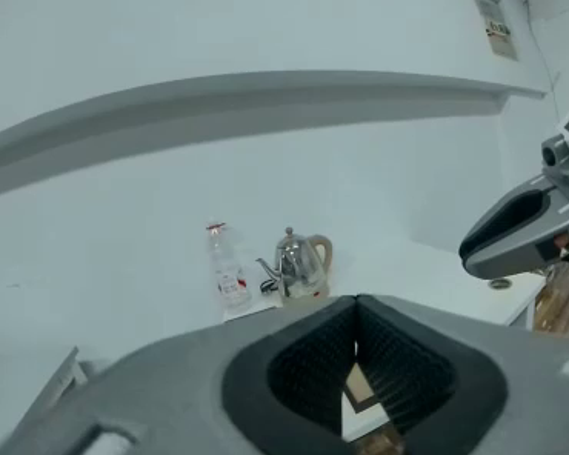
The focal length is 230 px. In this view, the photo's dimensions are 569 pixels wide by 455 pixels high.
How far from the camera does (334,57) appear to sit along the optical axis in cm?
59.7

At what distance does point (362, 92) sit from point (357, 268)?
2.259ft

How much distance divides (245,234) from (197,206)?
18.0cm

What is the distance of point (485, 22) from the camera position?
26.18 inches

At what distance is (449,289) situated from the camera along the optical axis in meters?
0.52

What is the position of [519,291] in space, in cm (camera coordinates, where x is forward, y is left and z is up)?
(36.6, -52.9, -18.2)

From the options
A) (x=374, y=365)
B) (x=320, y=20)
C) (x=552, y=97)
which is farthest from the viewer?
(x=552, y=97)

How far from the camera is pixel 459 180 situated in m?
0.90

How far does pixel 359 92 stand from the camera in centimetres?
77.1

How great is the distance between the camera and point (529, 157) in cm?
87.0

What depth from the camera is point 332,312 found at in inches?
3.74

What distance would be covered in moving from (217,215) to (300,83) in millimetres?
527

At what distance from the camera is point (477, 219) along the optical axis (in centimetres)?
95.5

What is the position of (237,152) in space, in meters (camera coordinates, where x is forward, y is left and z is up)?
(0.767, 0.163, 0.242)

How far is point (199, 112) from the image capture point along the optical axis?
0.73m

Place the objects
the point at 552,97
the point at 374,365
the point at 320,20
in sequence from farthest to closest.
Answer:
the point at 552,97, the point at 320,20, the point at 374,365

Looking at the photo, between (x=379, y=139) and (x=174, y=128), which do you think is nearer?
(x=174, y=128)

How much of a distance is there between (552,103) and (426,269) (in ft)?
5.71

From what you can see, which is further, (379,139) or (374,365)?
(379,139)

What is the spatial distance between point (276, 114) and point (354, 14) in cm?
45.9

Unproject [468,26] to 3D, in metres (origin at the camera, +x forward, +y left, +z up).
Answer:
(0.624, -0.834, 0.985)

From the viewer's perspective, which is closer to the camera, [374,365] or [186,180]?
[374,365]

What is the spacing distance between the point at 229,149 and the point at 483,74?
119.6 cm
